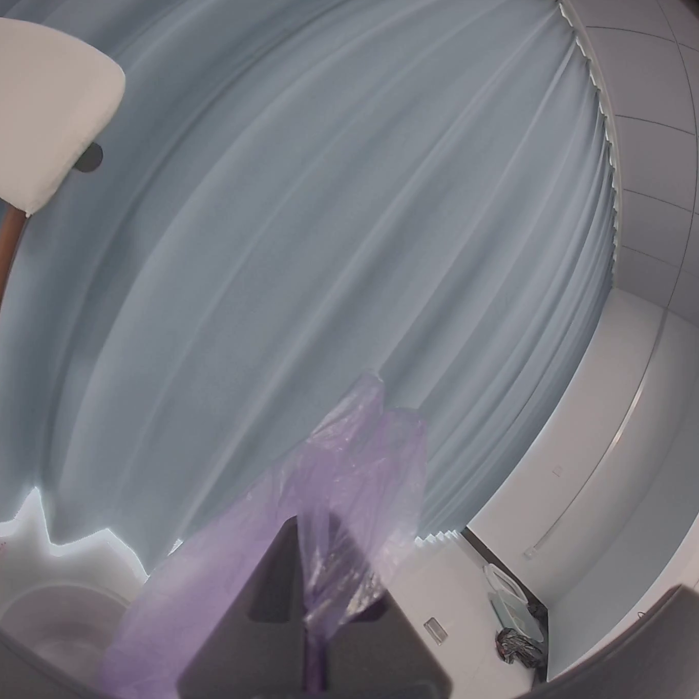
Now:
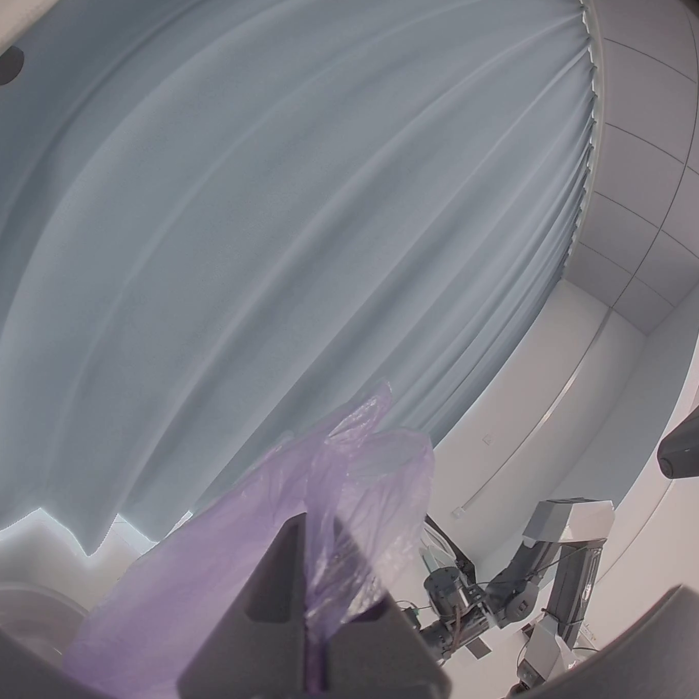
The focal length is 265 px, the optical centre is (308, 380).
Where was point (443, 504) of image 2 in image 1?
[513, 545]
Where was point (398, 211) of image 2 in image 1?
[425, 247]
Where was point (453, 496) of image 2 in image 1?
[525, 536]
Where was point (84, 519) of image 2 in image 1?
[148, 541]
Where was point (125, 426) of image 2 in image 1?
[193, 452]
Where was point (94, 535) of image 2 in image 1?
[155, 557]
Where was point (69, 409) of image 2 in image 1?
[144, 438]
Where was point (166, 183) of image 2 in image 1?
[223, 247]
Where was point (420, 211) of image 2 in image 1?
[446, 244]
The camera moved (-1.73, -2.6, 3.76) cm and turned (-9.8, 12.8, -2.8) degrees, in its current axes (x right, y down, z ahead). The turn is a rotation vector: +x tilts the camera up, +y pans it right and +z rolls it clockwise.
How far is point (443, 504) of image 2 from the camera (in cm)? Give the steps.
In image 1: (513, 545)
Lens distortion: too large to triangulate
Depth ≈ 210.6 cm
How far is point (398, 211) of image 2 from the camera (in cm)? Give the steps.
In image 1: (425, 247)
Lens distortion: too large to triangulate
Depth ≈ 38.8 cm
